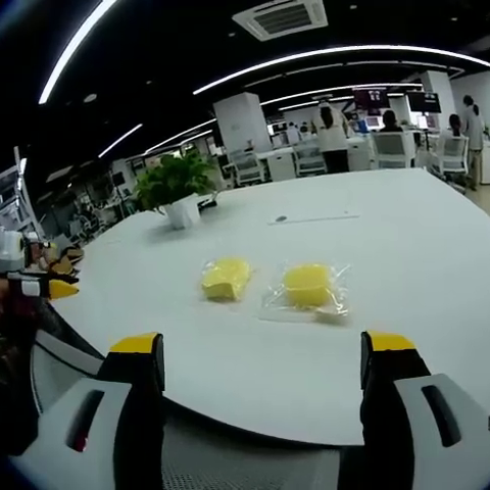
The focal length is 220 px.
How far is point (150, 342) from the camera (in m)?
0.088
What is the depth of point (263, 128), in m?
5.459
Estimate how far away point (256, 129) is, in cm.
528.2
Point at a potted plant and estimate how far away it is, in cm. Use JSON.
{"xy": [169, 186], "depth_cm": 77.2}
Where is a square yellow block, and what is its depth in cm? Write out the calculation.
Pixel: (305, 281)
Opposite edges: (286, 288), (329, 283)
Size in the image = √((329 - 286)² + (288 - 283)²) = 43 px
Physical size ≈ 7.0 cm
Distance from the camera = focal length · physical size / size in the image = 220 · 7.0 / 43 = 35.8 cm
